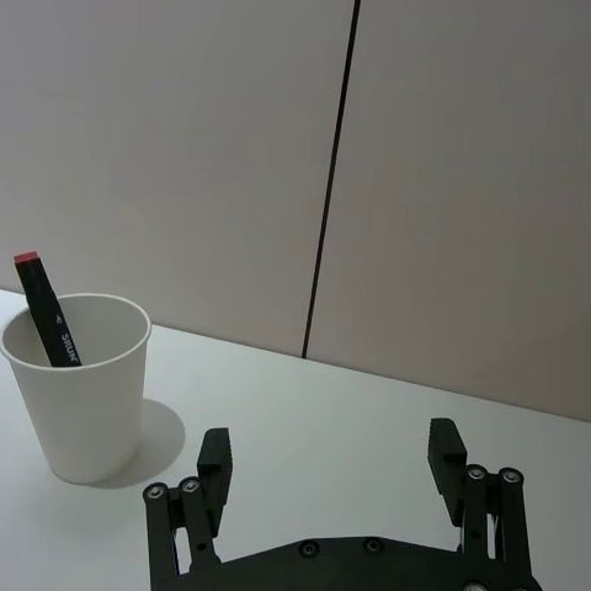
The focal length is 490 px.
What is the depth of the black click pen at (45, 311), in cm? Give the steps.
Real span ≈ 1.8 cm
Endpoints: (32, 316), (59, 306)
Span in pixels = √((59 - 32)² + (316 - 306)²) = 29 px
Depth = focal length · real span / span in pixels = 490 · 1.8 / 29 = 30.4 cm
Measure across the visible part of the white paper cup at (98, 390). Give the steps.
Real span ≈ 12.9 cm
Endpoints: (59, 298), (128, 460)
Span in pixels = √((128 - 59)² + (460 - 298)²) = 176 px
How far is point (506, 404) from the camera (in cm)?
48.5
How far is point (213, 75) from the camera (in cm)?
39.4
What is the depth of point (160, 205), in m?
0.456
